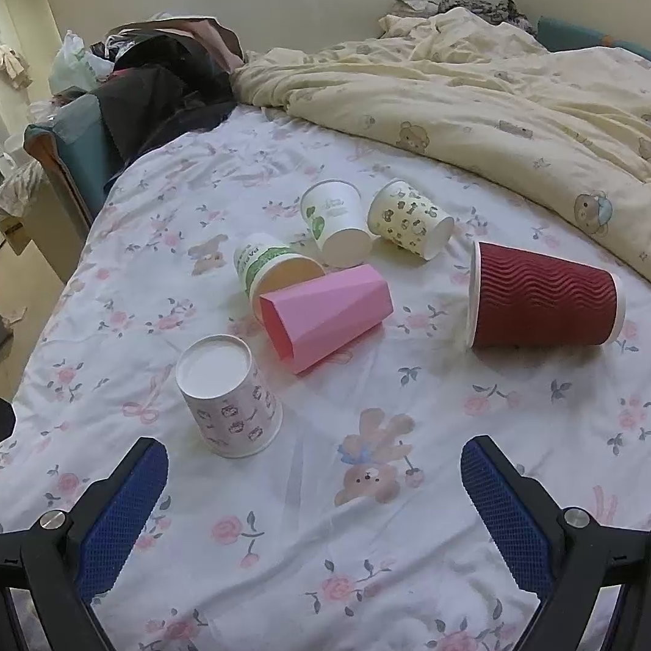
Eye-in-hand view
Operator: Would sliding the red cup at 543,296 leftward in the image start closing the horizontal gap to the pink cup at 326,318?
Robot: yes
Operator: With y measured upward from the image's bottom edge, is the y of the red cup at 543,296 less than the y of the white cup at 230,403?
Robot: no
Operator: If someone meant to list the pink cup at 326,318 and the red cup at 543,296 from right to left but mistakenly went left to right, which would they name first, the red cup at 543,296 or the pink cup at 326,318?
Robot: the pink cup
